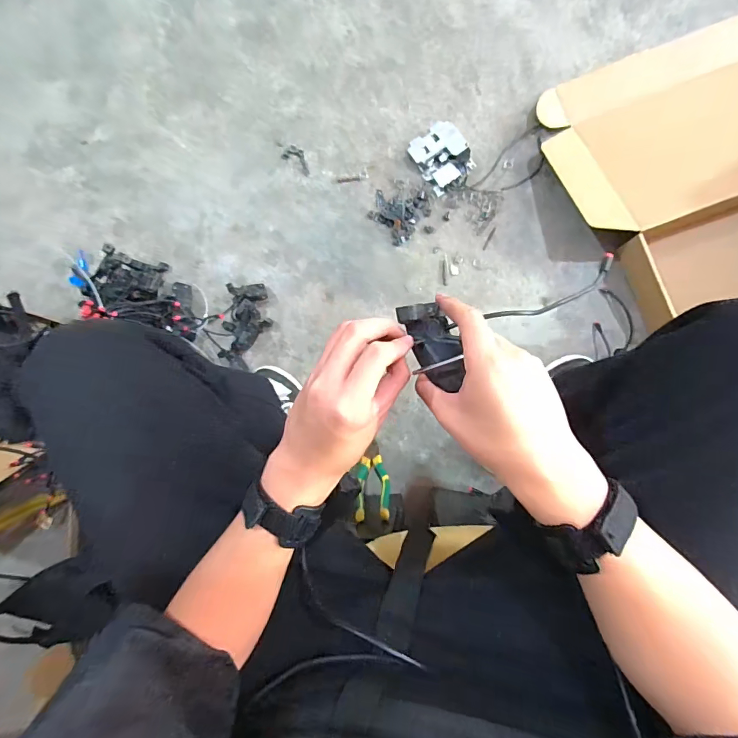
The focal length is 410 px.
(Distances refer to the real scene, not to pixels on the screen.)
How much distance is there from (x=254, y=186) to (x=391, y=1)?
1.536ft

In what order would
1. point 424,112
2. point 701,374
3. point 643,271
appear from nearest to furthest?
1. point 701,374
2. point 643,271
3. point 424,112

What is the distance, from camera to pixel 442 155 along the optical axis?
786mm

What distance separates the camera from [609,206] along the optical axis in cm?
71.4

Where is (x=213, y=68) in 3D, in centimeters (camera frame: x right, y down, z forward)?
(-33.5, -64.7, 87.8)

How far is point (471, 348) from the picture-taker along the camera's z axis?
0.269 metres

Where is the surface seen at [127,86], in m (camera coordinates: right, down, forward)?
(-0.525, -0.614, 0.888)

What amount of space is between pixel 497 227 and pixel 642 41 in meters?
0.455

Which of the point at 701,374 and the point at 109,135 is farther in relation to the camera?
the point at 109,135

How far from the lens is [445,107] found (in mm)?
809

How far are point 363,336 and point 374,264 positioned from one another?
577mm

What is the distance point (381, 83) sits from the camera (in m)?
0.820

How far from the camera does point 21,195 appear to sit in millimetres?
919

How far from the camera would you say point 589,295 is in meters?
0.760

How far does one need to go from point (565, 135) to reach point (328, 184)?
460 mm

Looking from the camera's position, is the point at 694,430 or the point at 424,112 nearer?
the point at 694,430

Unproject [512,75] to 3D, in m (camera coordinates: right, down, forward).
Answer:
(0.274, -0.562, 0.781)

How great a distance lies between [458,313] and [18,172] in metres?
1.125

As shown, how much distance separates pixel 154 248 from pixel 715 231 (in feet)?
3.736

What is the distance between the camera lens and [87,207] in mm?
913

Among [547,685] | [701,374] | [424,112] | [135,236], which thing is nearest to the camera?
[547,685]

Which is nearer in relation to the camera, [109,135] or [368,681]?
[368,681]

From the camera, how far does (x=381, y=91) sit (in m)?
0.819
